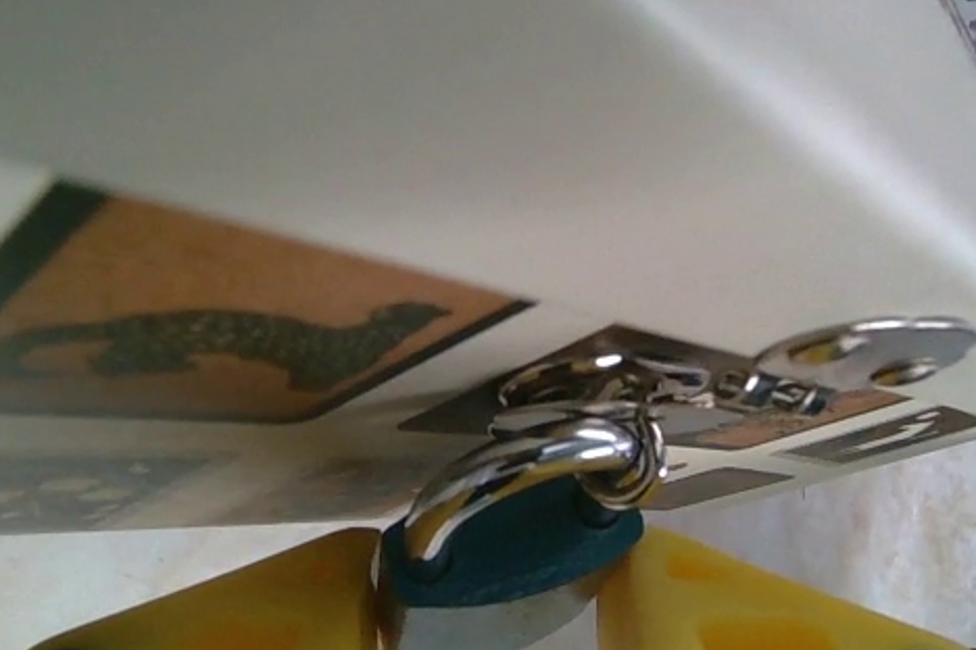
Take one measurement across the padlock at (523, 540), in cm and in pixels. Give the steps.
True size ≈ 2.7 cm
Edge pixels: (379, 583), (635, 508)
Size in the image = sqrt((635 - 379)^2 + (583 - 508)^2) = 267 px
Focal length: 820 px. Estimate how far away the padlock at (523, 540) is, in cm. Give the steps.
Distance = focal length * true size / size in the image = 820 * 2.7 / 267 = 8.3 cm
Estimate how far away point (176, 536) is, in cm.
13.8
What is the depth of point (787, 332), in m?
0.072
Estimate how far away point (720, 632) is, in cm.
7.1
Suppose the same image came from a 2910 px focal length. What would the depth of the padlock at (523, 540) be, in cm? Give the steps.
Distance = focal length * true size / size in the image = 2910 * 2.7 / 267 = 29.4 cm
